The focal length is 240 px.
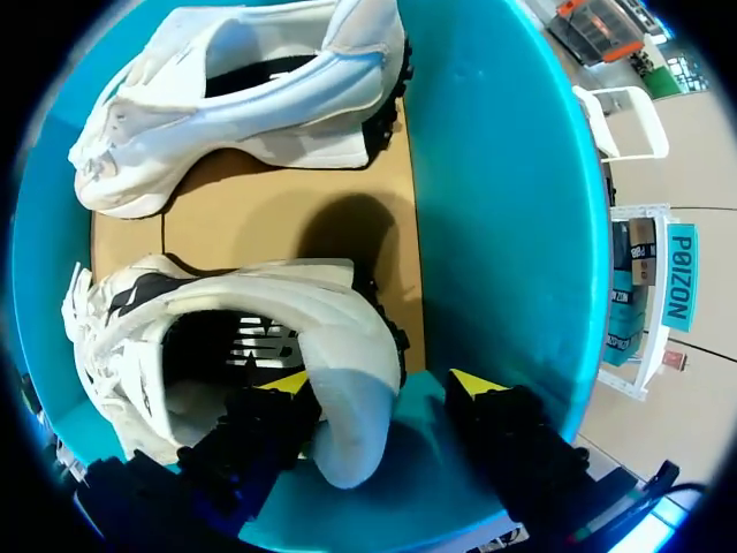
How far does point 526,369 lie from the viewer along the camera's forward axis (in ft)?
0.242

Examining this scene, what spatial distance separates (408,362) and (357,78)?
0.184 metres

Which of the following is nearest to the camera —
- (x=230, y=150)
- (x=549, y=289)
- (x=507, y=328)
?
(x=549, y=289)

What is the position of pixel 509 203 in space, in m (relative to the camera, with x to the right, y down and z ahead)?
(0.045, -0.029, 0.075)

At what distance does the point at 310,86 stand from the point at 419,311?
158 mm

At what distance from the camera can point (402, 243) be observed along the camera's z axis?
0.560 ft

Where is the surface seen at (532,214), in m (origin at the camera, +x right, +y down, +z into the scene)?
(0.047, -0.022, 0.065)

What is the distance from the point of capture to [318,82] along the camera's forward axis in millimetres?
68

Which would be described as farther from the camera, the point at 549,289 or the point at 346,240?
the point at 346,240

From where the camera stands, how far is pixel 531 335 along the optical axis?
71 mm

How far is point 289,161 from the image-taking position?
138mm

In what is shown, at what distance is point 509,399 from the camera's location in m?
0.070

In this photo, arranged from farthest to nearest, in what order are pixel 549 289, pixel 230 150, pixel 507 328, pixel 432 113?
1. pixel 230 150
2. pixel 432 113
3. pixel 507 328
4. pixel 549 289

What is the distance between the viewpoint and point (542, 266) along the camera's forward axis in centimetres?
6.4

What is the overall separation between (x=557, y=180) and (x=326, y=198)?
5.57 inches

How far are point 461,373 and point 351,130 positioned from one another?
14.1 cm

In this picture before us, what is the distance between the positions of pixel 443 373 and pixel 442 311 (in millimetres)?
44

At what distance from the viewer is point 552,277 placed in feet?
0.198

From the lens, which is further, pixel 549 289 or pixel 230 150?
pixel 230 150

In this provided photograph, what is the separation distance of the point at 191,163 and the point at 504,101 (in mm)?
199

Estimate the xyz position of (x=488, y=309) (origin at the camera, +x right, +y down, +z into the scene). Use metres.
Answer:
(0.045, 0.011, 0.098)

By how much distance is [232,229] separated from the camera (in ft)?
0.481

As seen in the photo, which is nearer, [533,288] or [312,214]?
[533,288]
